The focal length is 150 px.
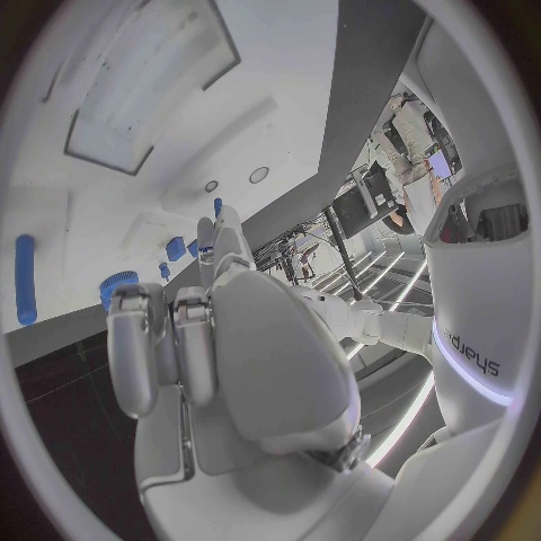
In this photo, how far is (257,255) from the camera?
26.30 inches

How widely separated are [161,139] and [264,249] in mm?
603

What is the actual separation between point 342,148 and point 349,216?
3.888 feet

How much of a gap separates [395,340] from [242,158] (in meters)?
0.530

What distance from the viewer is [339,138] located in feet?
0.516

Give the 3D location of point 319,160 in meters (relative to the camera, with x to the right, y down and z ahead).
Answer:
(0.080, -0.129, 0.192)

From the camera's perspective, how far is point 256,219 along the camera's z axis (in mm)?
295

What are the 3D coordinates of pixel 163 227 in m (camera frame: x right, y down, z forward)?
(-0.103, -0.035, 0.132)

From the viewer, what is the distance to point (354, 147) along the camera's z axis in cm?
19.4

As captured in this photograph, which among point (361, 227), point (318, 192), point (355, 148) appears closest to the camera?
point (355, 148)

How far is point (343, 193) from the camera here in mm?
1205

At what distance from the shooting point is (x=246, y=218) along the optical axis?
250mm

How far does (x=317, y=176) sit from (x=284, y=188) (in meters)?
0.076

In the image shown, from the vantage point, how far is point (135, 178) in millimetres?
71

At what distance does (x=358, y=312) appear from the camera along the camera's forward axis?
1.298ft

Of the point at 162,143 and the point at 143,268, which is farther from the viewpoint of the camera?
the point at 143,268

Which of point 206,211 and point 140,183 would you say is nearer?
point 140,183
